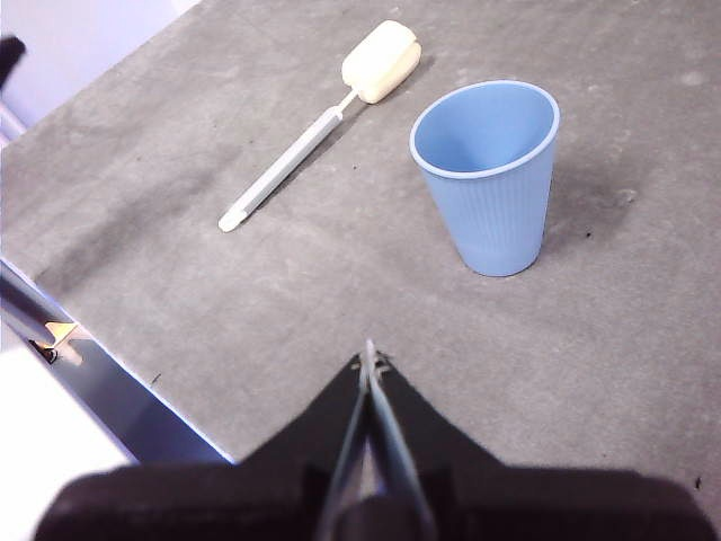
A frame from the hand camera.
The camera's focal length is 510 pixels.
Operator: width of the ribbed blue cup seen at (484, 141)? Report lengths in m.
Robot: 0.074 m
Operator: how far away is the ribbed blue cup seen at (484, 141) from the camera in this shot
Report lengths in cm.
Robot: 33.4 cm
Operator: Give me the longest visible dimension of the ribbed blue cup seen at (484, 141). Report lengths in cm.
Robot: 11.7 cm
